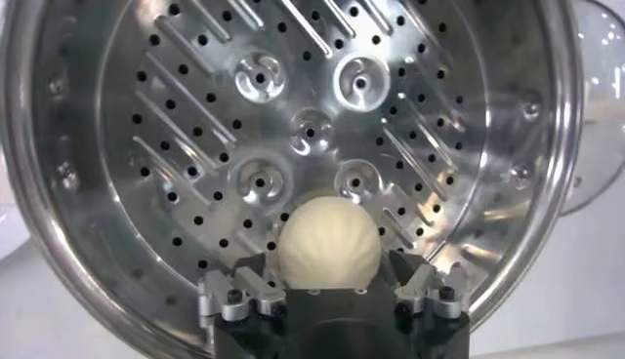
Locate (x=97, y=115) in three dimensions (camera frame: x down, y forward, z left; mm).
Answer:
(-45, 206, 141)

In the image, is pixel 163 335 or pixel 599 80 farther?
pixel 599 80

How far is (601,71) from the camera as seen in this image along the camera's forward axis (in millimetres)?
426

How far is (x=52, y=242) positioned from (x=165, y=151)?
90mm

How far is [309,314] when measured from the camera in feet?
0.481

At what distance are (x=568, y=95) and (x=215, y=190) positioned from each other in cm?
23.2

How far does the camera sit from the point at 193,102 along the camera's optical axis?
21.9cm

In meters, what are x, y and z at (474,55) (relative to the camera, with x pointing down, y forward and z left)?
(-0.098, 0.239, -0.119)

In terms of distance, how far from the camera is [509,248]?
0.679 feet

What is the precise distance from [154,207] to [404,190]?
0.187m

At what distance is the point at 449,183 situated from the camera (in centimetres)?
26.2

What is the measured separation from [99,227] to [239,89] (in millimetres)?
126

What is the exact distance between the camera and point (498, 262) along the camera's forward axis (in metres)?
0.209

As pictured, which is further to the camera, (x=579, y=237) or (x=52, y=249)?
(x=579, y=237)

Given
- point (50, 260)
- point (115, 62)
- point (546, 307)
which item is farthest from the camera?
point (546, 307)

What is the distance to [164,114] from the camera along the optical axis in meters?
0.218

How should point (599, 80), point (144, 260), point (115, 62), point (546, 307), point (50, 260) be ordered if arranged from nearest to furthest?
1. point (50, 260)
2. point (115, 62)
3. point (144, 260)
4. point (599, 80)
5. point (546, 307)

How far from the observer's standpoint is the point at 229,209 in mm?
237

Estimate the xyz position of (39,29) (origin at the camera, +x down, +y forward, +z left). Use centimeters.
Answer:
(-7.0, 14.3, 12.3)

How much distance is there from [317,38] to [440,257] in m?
0.191

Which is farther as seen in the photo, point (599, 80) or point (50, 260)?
point (599, 80)

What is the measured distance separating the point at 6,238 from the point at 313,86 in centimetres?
36.0

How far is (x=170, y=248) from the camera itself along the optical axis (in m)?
0.235
